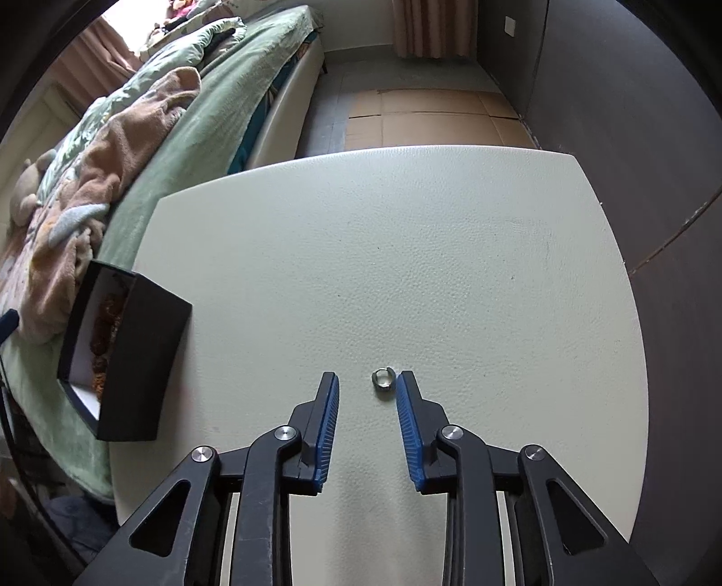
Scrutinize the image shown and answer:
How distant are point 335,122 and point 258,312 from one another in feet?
3.318

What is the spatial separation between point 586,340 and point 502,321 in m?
0.061

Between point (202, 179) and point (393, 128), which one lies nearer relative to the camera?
point (202, 179)

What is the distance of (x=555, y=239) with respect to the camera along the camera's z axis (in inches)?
6.08

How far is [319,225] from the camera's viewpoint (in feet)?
0.612

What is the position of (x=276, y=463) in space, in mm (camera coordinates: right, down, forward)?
(-24, 41, 64)

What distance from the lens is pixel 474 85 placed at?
88.5cm

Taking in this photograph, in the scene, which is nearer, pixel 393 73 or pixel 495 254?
pixel 495 254

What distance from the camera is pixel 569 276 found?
145 mm

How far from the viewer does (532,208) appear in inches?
6.47

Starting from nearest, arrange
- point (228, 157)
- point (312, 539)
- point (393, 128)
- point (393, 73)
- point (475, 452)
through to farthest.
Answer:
1. point (475, 452)
2. point (312, 539)
3. point (228, 157)
4. point (393, 128)
5. point (393, 73)

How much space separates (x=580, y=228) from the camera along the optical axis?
0.153 meters

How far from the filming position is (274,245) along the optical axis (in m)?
0.187

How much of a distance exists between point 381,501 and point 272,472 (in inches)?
3.79

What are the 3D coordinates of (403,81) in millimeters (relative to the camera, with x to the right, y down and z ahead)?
(177, -1050, 943)

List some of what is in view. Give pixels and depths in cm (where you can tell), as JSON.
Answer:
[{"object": "table", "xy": [406, 253], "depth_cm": 17.0}, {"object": "small silver ring", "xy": [382, 379]}, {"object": "box", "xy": [124, 350]}]

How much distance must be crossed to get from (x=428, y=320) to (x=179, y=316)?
0.173 meters

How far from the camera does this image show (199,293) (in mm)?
185
